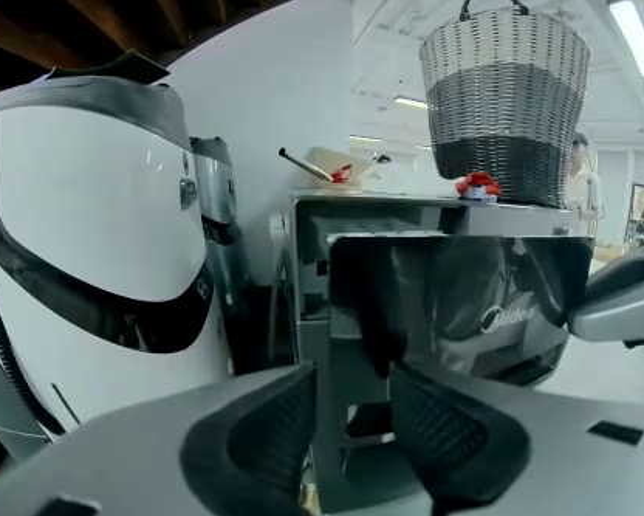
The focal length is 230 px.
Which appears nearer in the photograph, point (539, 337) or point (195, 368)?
point (539, 337)

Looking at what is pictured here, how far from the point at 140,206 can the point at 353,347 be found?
0.383 meters

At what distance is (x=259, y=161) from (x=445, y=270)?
1.575 m

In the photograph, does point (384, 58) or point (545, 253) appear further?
point (384, 58)

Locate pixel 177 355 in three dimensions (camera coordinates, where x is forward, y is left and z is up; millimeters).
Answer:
(381, 264, -177)

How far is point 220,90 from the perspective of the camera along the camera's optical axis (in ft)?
4.077

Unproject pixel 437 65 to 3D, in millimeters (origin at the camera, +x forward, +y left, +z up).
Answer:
(406, -259, 451)

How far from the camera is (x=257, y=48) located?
119.0 cm

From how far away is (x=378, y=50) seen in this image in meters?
2.002

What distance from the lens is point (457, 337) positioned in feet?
0.346

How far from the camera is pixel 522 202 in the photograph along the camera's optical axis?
365mm

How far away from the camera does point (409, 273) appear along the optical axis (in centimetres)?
10.1

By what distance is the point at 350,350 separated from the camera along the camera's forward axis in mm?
105

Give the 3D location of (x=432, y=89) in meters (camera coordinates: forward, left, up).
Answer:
(0.455, -0.264, 0.419)

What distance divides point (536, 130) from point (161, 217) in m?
0.728

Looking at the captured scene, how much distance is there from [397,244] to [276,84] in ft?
5.524

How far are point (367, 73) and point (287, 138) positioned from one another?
7.457 feet

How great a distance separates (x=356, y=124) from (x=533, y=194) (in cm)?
442.2

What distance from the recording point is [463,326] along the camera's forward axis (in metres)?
0.105

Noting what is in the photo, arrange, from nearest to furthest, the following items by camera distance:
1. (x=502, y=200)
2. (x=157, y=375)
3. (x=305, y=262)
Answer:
(x=305, y=262) < (x=157, y=375) < (x=502, y=200)

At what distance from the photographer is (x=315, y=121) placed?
1.458 meters

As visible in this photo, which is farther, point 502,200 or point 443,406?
point 502,200

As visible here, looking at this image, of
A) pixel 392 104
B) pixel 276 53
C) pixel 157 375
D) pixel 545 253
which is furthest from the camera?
pixel 392 104
